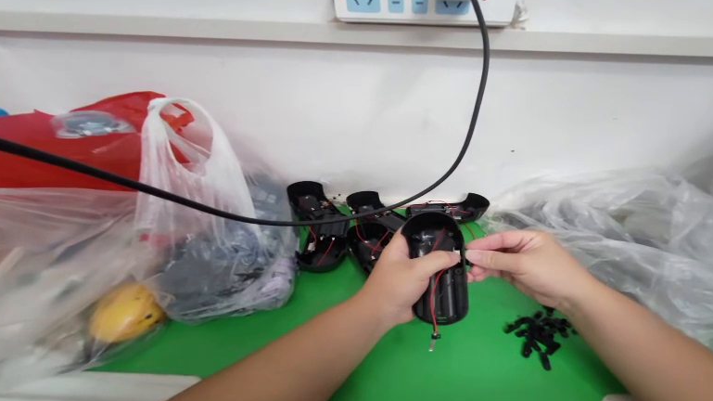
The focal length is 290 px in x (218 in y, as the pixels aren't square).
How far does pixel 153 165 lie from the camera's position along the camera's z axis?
1.066 ft

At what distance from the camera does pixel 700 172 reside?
34.9 cm

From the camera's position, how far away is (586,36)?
0.917 ft

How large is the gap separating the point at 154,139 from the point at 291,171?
0.24 meters

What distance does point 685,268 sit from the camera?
0.666 feet

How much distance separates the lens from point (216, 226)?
333 millimetres

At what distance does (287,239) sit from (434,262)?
0.22m

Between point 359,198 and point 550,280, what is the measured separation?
332mm

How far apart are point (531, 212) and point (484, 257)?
21.7 cm

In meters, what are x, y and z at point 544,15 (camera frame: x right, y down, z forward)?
(0.201, -0.265, 0.281)

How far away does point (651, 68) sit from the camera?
0.29 m

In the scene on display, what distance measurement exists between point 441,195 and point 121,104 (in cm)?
47.7

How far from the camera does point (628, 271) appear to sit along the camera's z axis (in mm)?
238

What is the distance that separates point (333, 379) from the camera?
251 mm

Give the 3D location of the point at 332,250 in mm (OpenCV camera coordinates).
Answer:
(-30, 95, 433)

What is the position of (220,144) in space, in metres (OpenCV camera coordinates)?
(-0.122, -0.069, 0.315)

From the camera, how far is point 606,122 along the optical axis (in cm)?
34.9

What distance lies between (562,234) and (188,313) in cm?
41.7
